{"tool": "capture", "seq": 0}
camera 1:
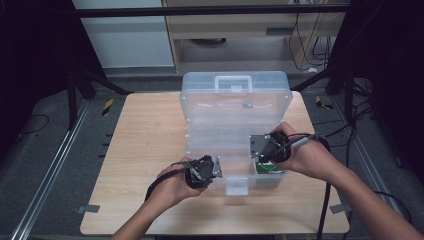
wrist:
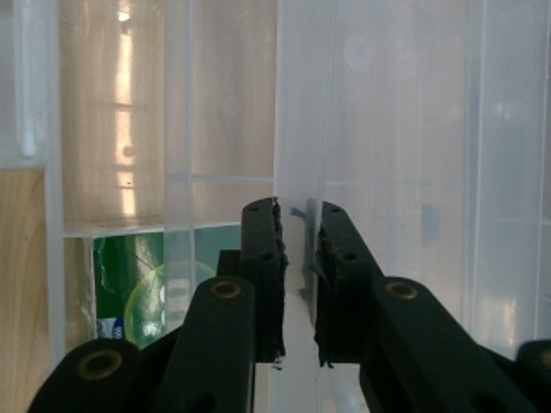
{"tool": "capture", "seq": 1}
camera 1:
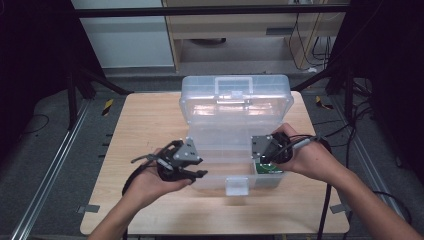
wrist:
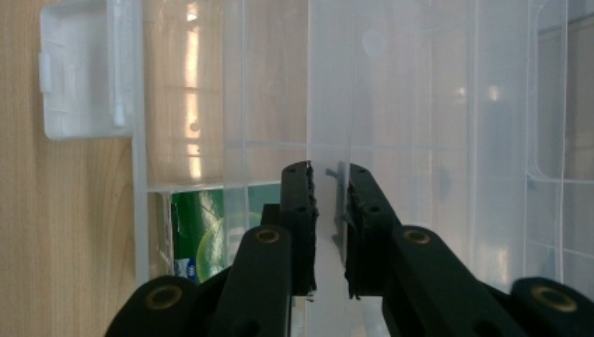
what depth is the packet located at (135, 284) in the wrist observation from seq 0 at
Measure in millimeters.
166 mm
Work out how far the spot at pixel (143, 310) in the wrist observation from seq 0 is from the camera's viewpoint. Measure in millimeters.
169 mm
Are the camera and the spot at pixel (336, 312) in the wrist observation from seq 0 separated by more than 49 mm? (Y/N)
Y
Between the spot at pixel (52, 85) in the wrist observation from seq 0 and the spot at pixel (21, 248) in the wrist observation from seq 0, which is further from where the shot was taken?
the spot at pixel (21, 248) in the wrist observation from seq 0
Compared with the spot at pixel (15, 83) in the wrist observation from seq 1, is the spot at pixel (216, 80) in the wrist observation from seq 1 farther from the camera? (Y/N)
Y
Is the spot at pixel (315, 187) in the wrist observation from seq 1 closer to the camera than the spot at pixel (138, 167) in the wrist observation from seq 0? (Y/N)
Y
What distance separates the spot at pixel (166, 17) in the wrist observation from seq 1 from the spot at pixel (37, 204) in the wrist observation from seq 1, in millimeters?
157 mm
